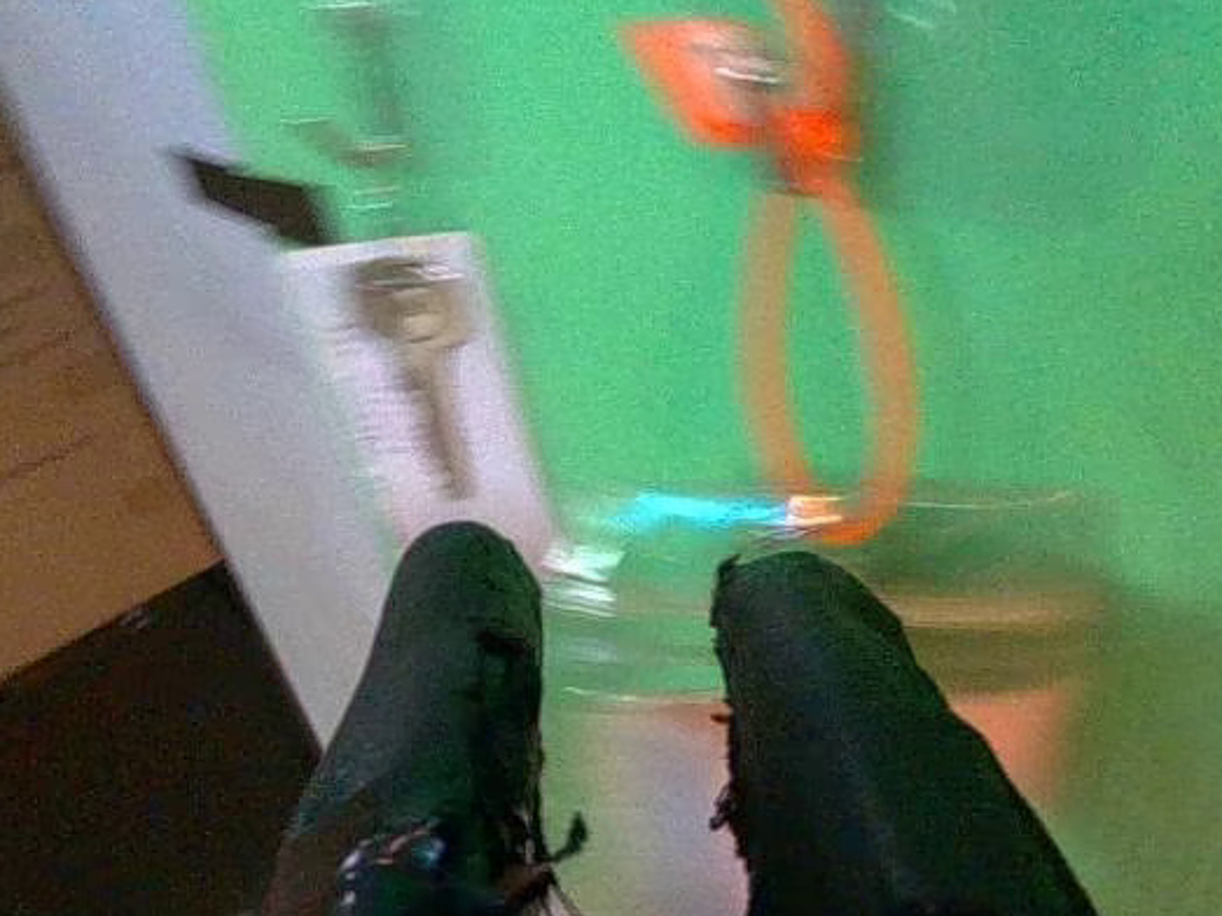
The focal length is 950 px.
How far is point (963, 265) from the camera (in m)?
0.114
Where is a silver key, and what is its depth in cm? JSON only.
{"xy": [407, 295], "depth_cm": 20.8}
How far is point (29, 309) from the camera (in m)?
0.544
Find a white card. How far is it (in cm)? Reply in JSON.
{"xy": [491, 452], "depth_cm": 21.7}
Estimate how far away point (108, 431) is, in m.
0.596
